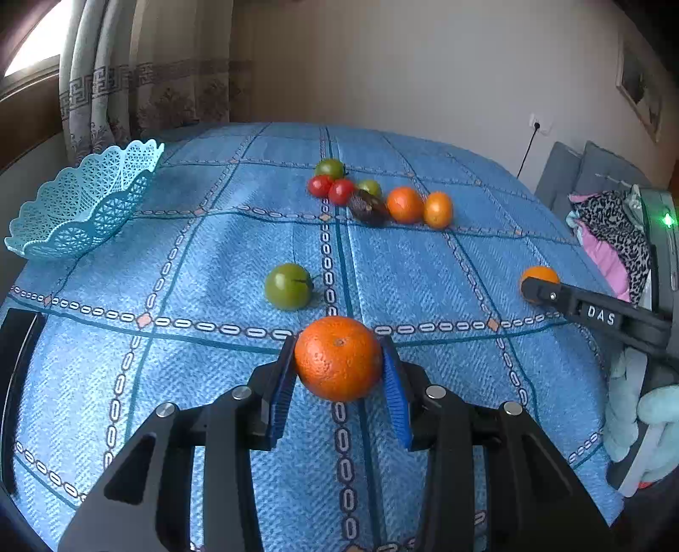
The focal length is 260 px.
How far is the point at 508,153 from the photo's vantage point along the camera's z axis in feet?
3.672

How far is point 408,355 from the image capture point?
0.498ft

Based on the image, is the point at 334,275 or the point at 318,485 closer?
the point at 318,485

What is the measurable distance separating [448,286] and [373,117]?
3.681 ft

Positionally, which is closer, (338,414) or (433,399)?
(433,399)

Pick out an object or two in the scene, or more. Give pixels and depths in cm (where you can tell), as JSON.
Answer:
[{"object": "worktop", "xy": [425, 276], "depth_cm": 20.4}, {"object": "lattice basket", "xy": [85, 204]}]

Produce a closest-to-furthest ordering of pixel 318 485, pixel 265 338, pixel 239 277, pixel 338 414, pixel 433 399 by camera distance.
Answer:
pixel 433 399, pixel 318 485, pixel 338 414, pixel 265 338, pixel 239 277

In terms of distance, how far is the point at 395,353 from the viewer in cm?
10.3

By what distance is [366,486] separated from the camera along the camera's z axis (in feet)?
0.312

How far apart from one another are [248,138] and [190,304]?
1.119ft

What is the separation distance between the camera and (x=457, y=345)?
16.1cm

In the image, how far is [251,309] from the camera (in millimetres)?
160

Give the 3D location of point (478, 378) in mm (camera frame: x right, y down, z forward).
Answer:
(91, 65, 144)

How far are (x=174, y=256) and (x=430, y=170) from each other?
377 mm

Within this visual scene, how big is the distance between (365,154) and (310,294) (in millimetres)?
310

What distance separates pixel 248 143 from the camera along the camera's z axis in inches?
14.15

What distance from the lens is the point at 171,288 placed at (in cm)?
15.7

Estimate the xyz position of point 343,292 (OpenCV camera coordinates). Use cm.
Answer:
(0.4, 0.9, 18.2)
